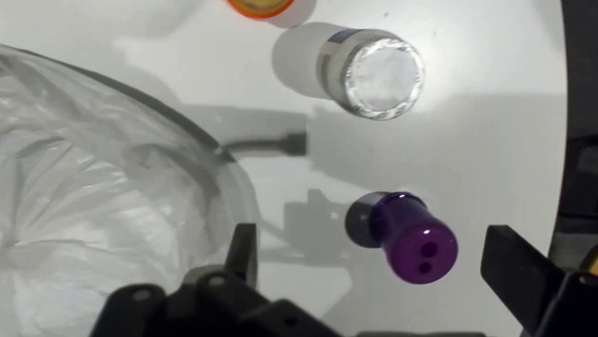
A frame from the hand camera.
Query: delta depth pixel <513, 218> vs pixel <172, 320>? Roughly is fine.
Result: approximately 231 millimeters
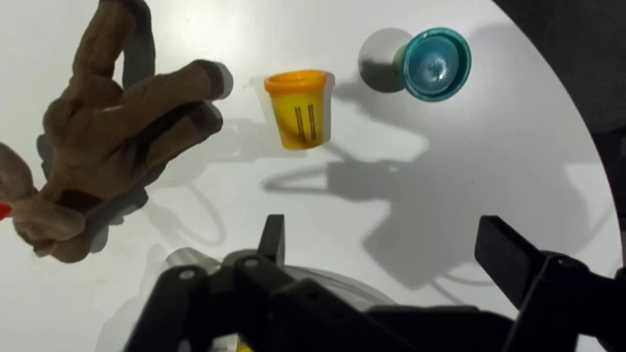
Query: delta depth pixel <93, 312> vs pixel <118, 16>? Roughly is fine.
Result: approximately 117 millimeters
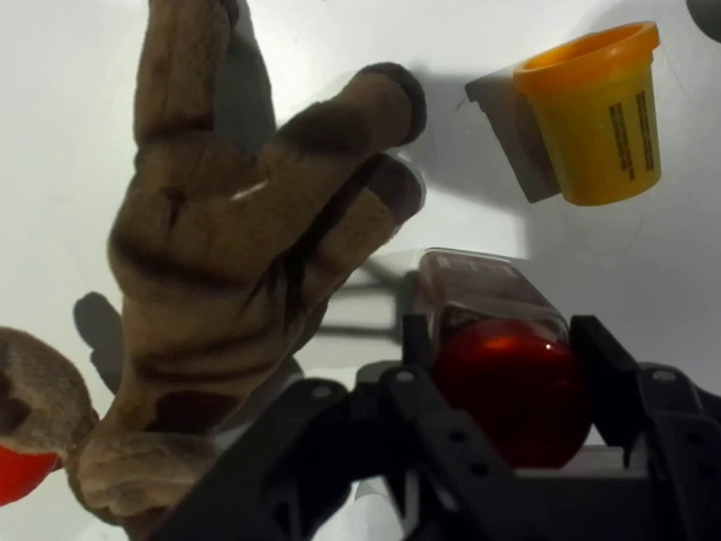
Query: delta depth pixel <76, 341> vs pixel <583, 485>? Roughly is fine.
Result: approximately 170 millimeters
